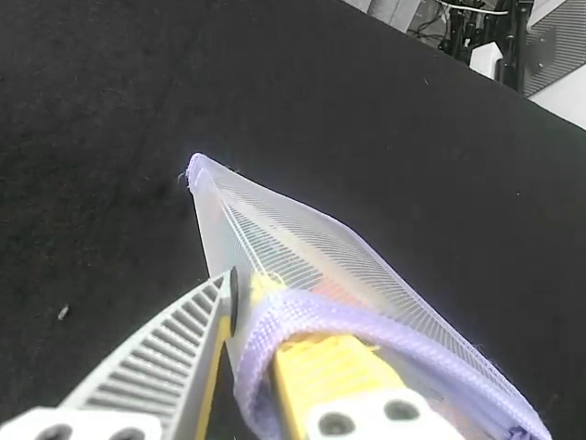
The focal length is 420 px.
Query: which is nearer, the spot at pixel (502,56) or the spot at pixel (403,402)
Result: Between the spot at pixel (502,56) and the spot at pixel (403,402), the one more in the foreground is the spot at pixel (403,402).
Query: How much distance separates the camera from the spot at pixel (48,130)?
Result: The depth of the spot at pixel (48,130) is 27.8 cm.
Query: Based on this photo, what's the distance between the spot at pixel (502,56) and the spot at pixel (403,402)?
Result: The vector from the spot at pixel (502,56) to the spot at pixel (403,402) has a length of 139.8 cm.
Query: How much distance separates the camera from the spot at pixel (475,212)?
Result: The photo places the spot at pixel (475,212) at a depth of 37.1 cm.
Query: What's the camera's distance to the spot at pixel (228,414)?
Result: The spot at pixel (228,414) has a depth from the camera of 26.8 cm.
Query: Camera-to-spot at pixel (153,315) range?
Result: The estimated depth of the spot at pixel (153,315) from the camera is 27.0 cm.
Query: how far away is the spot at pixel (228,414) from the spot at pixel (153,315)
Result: The real-world distance between the spot at pixel (153,315) and the spot at pixel (228,414) is approximately 7.9 cm.
